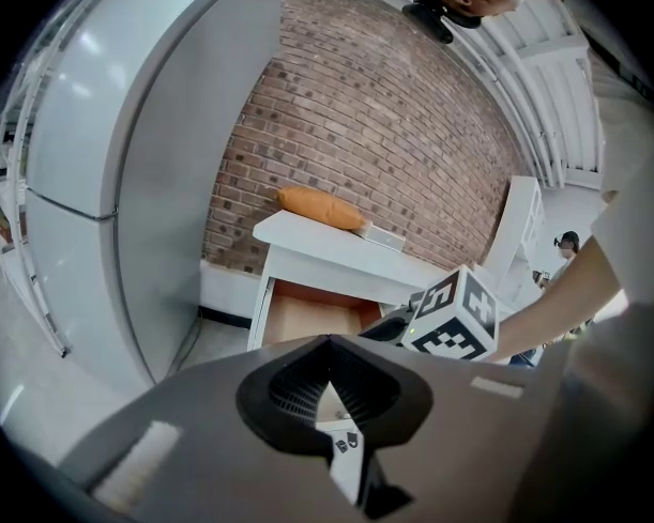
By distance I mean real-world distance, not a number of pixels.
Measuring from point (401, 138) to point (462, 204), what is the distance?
28.69 inches

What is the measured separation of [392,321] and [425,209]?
0.98 metres

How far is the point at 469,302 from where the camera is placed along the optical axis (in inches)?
4.24

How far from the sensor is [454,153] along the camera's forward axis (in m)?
0.82

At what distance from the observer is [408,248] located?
1.01m

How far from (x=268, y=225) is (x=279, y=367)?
0.23m

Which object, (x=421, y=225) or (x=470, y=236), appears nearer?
(x=421, y=225)

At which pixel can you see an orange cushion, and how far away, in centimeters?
(320, 209), 63.3 centimeters

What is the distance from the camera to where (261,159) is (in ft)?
2.13

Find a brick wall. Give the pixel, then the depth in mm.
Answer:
(365, 126), 676 mm

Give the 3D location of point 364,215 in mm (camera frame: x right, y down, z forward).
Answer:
(206, -255, 857)

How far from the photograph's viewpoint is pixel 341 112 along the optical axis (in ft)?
2.06

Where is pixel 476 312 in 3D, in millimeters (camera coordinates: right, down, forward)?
(126, 44, 103)

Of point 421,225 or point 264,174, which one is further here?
point 421,225

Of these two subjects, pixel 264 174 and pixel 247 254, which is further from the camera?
pixel 247 254

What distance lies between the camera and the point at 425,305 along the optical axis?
0.15 metres

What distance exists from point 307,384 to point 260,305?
0.25m

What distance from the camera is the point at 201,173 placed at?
45.5 centimetres

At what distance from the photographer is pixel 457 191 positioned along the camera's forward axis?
3.074 ft

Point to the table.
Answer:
(334,249)
